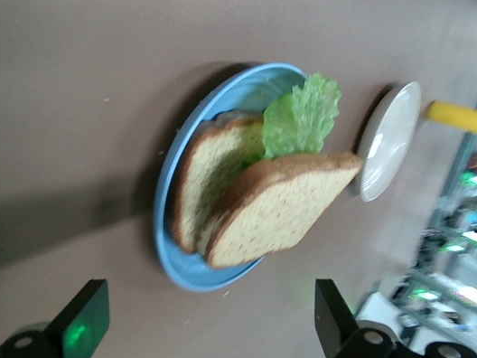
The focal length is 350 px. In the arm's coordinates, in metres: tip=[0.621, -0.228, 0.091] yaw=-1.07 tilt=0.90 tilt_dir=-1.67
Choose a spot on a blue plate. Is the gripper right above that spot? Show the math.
Blue plate: pixel (251, 90)
Where the gripper would land: (104, 197)
Offset right in the image ≈ 0.132 m
Offset up in the image ≈ 0.036 m
Image right, in the arm's axes = (cos(yaw), sin(yaw)) = (cos(-1.07), sin(-1.07)) = (0.480, -0.877)
Image up, in the arm's axes = (-sin(yaw), cos(yaw)) = (0.877, 0.480)
Move = offset right × image right + offset up × image up = 0.132 × (0.480, -0.877) + 0.036 × (0.877, 0.480) = (0.095, -0.098) m
Goal = tip + move = (0.621, -0.228) + (0.095, -0.098) = (0.716, -0.326) m
Distance to move = √(0.095² + (-0.098)²) = 0.136 m
Lined up (within 0.02 m)? 0.136 ≥ 0.02, so no
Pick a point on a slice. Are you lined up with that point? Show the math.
Slice: pixel (273, 203)
Where the gripper would land: (104, 197)
Offset right in the image ≈ 0.092 m
Offset up in the image ≈ -0.025 m
Image right, in the arm's axes = (cos(yaw), sin(yaw)) = (cos(-1.07), sin(-1.07)) = (0.480, -0.877)
Image up, in the arm's axes = (-sin(yaw), cos(yaw)) = (0.877, 0.480)
Move = offset right × image right + offset up × image up = 0.092 × (0.480, -0.877) + (-0.025) × (0.877, 0.480) = (0.022, -0.093) m
Goal = tip + move = (0.621, -0.228) + (0.022, -0.093) = (0.643, -0.321) m
Distance to move = √(0.022² + (-0.093)²) = 0.096 m
Lined up (within 0.02 m)? 0.096 ≥ 0.02, so no
